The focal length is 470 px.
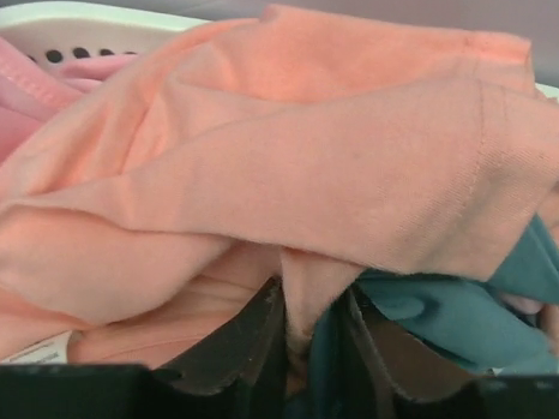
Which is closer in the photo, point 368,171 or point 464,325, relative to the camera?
point 368,171

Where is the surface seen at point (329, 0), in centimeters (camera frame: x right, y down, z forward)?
(2.3, -9.3, 21.4)

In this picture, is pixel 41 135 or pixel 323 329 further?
pixel 41 135

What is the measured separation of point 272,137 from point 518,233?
70mm

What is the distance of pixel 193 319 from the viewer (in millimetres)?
143

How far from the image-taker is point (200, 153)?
126 millimetres

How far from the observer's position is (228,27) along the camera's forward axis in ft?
0.58

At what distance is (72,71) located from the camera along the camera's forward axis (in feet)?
0.73

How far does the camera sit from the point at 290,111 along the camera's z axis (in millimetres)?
125

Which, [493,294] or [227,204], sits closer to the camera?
[227,204]

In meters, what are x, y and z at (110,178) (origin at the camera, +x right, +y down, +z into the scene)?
(-0.046, -0.008, 0.134)

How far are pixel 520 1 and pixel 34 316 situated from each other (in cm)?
22.0

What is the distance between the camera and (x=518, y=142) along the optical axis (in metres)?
0.11

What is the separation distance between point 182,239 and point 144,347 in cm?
3.9

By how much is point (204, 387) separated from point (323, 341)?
5.9cm

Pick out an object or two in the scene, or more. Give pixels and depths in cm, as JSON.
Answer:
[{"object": "salmon-pink t-shirt", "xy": [283, 165], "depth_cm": 11.8}]

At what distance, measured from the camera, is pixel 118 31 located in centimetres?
21.7

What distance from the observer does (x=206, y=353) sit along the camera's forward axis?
0.09 metres
